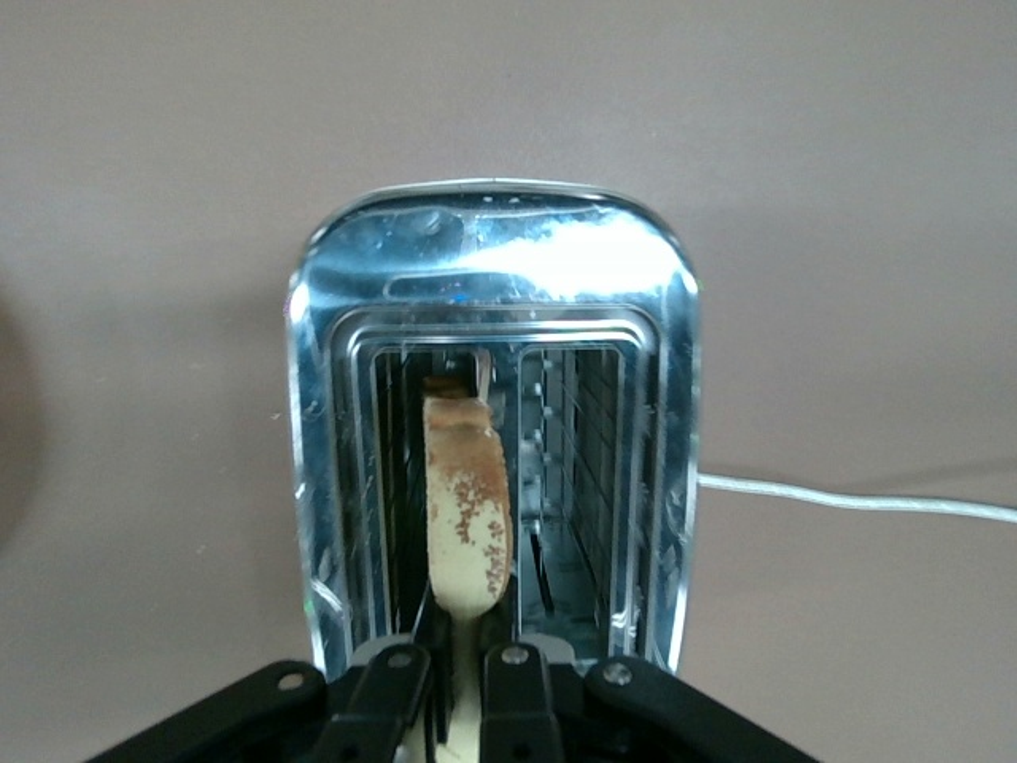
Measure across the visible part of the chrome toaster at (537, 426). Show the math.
True span ≈ 14.7 cm
Opposite edges: (292, 433), (694, 422)
Apparent span = sqrt((694 - 292)^2 + (433 - 422)^2) = 402 px
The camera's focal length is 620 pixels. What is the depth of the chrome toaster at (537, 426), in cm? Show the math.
Distance = focal length * true span / apparent span = 620 * 14.7 / 402 = 22.7 cm
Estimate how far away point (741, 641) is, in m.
0.456
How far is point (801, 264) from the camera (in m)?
0.397
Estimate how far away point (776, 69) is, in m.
0.370
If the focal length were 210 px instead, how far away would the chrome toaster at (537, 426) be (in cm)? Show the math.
Distance = focal length * true span / apparent span = 210 * 14.7 / 402 = 7.7 cm
